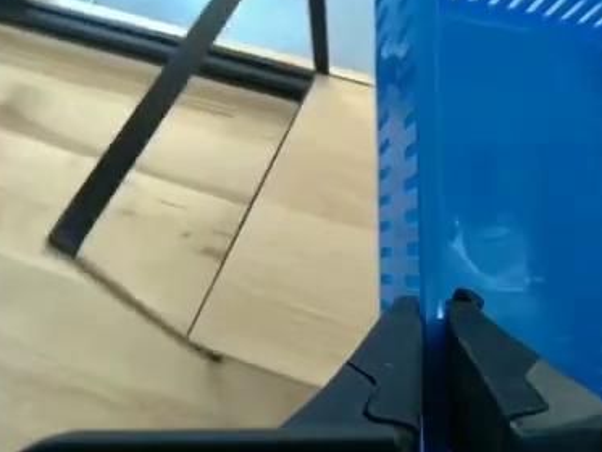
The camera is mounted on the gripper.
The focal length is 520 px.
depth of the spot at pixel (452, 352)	0.082 meters
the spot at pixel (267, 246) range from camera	0.312 meters
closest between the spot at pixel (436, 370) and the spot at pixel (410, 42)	the spot at pixel (436, 370)
